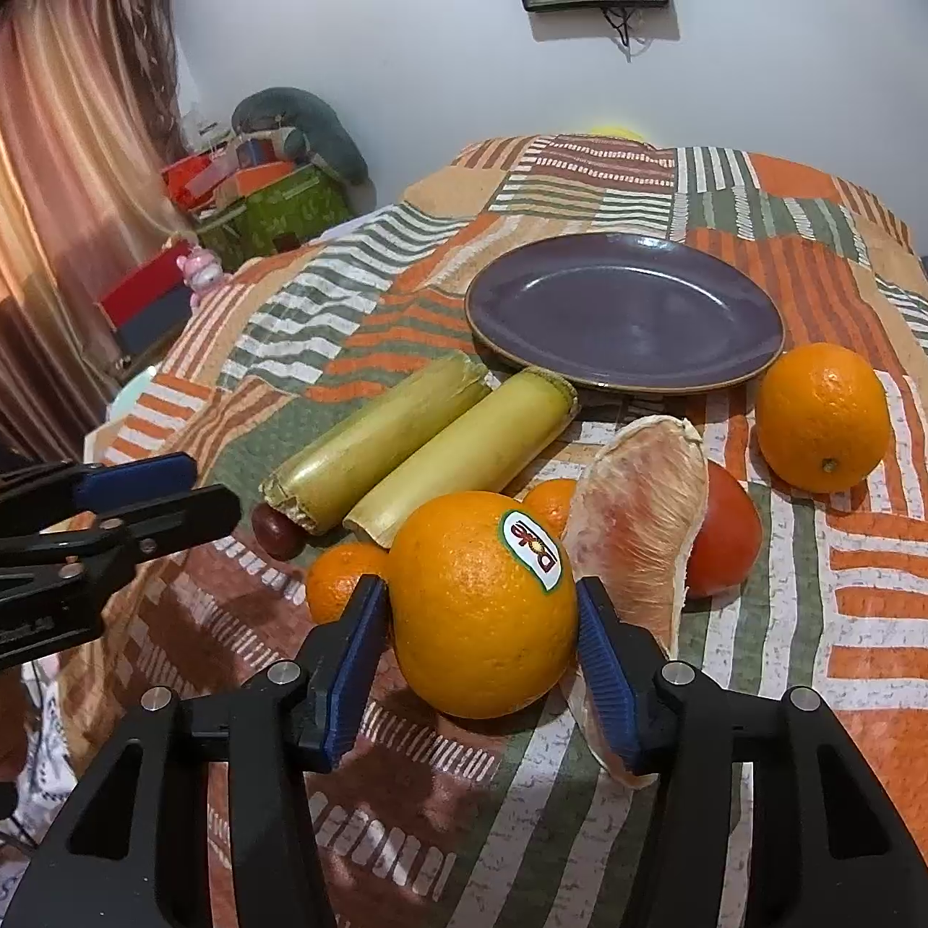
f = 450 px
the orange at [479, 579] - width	4.6 cm
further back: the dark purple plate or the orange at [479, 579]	The dark purple plate
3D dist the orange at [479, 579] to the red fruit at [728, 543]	8.0 cm
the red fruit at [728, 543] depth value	12.1 cm
